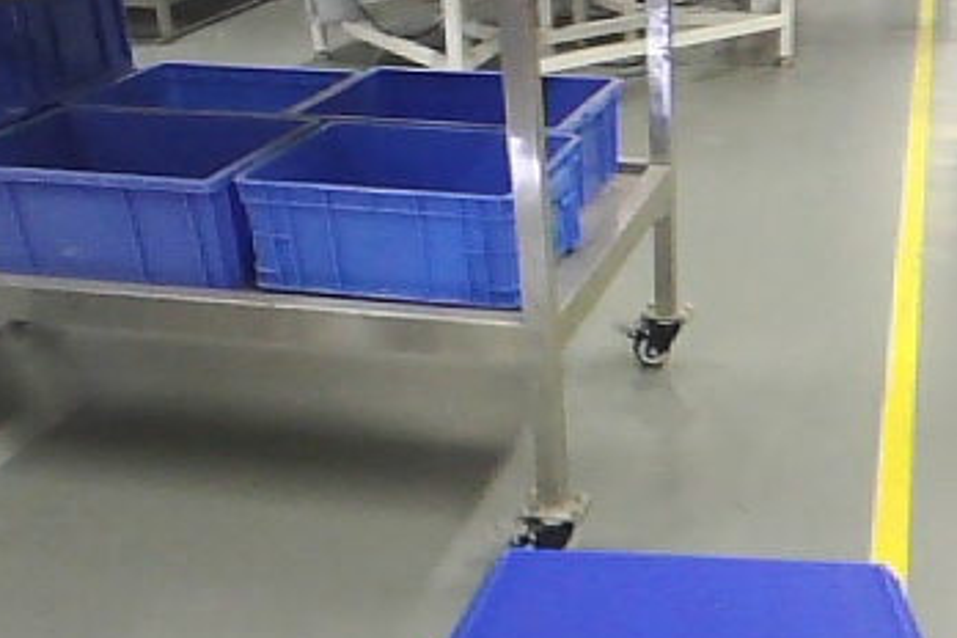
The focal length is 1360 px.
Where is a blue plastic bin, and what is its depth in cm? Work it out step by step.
Location: (400, 213)
Edges: (242, 203), (513, 219)
Span in the image = √((513 − 242)² + (219 − 203)²) = 271 px
Physical span ≈ 38.8 cm
Depth = focal length × physical span / span in the image = 1360 × 38.8 / 271 = 194.7 cm
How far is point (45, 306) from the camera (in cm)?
195.0
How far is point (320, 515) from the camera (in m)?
2.152
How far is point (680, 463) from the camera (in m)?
2.282
